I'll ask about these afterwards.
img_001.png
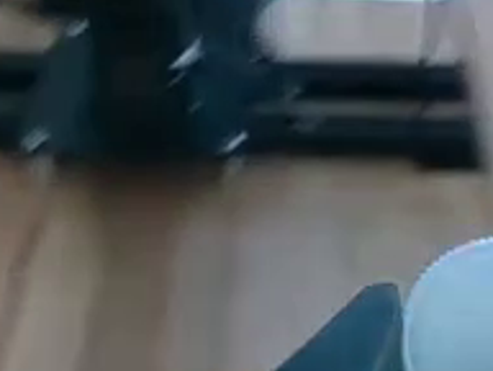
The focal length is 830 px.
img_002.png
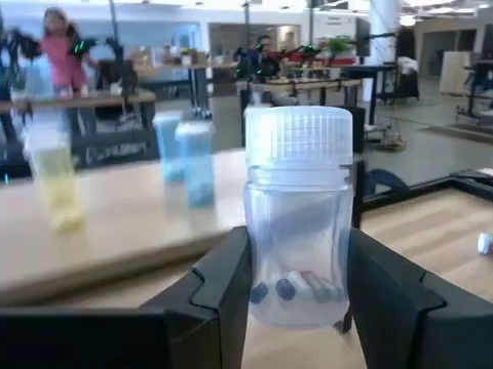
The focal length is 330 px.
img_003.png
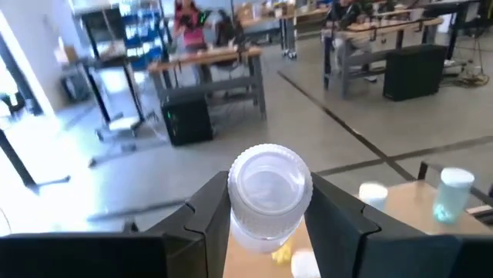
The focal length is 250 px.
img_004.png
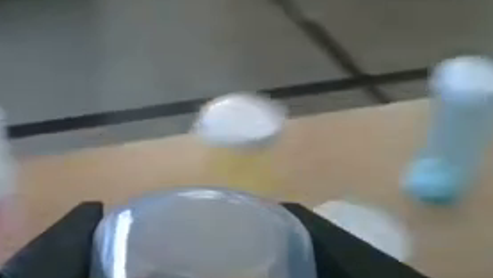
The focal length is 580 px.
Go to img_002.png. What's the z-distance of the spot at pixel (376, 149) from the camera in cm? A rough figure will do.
379 cm
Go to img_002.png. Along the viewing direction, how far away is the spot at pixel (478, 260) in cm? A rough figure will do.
41 cm
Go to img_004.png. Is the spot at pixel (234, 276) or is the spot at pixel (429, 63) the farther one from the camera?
The spot at pixel (429, 63)
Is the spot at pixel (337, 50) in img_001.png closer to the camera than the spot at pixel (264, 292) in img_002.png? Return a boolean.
False
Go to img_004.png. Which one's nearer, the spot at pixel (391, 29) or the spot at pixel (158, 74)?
The spot at pixel (158, 74)
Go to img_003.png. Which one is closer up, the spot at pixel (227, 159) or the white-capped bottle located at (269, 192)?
The white-capped bottle located at (269, 192)
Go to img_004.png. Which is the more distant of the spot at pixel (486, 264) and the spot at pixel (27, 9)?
The spot at pixel (27, 9)
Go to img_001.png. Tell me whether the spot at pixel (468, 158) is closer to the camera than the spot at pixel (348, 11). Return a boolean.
True
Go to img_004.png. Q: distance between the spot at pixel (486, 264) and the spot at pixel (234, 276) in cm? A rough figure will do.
20 cm
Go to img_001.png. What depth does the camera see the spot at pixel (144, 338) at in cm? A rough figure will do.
42 cm
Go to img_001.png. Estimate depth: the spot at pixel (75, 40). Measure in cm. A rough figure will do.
55 cm
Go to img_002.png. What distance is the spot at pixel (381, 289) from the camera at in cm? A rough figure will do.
7 cm
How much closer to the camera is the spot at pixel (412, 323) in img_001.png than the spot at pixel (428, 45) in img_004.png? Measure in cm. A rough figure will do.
243 cm
